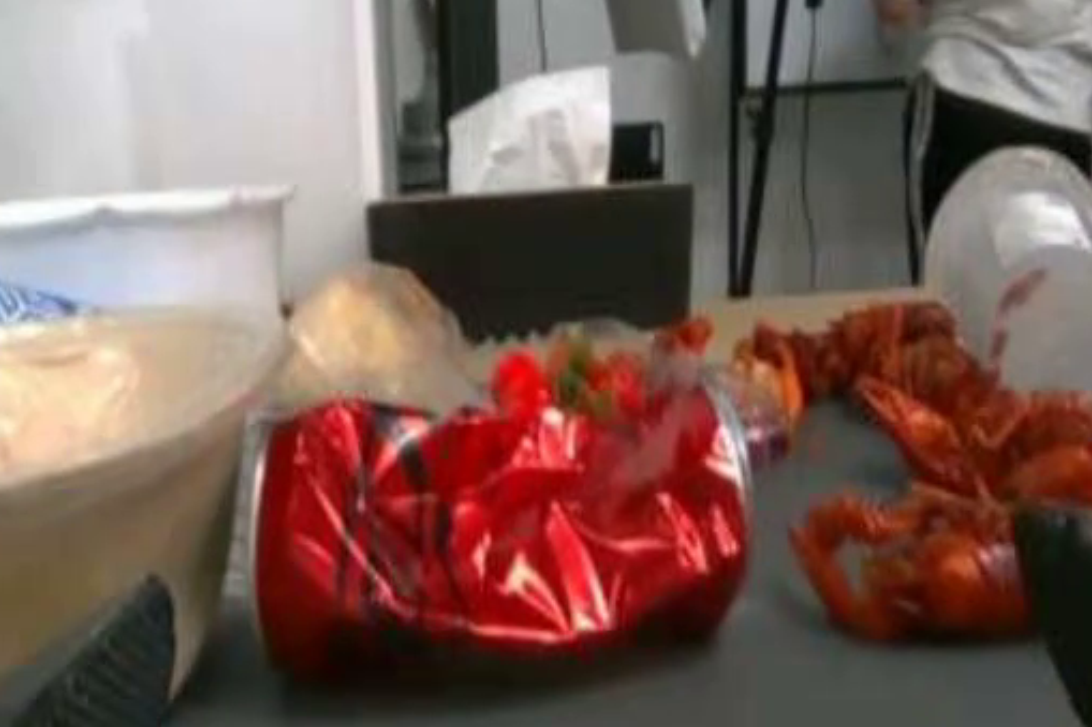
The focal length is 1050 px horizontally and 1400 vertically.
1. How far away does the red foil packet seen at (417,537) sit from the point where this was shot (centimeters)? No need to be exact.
around 27 cm
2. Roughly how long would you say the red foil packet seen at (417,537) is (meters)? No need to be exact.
around 0.13 m
